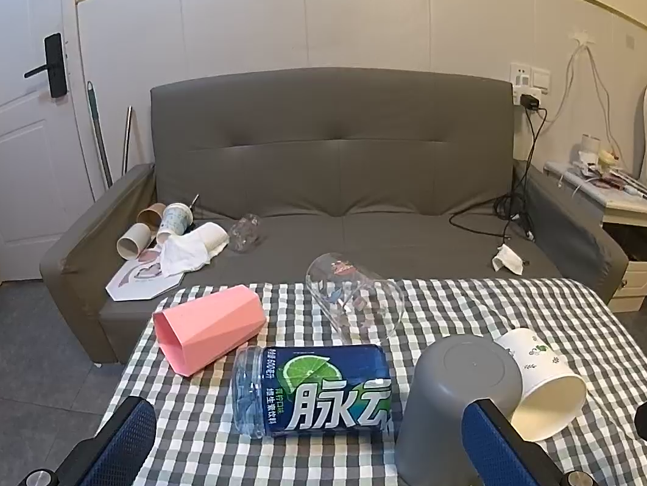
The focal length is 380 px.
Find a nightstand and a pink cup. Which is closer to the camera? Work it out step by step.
Nightstand: pixel (621, 211), depth ≈ 85.5 cm
Pink cup: pixel (198, 332), depth ≈ 31.3 cm
Comparison: 31.3 < 85.5
Answer: pink cup
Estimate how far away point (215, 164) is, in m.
1.08
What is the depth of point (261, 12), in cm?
91.6
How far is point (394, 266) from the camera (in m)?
0.87
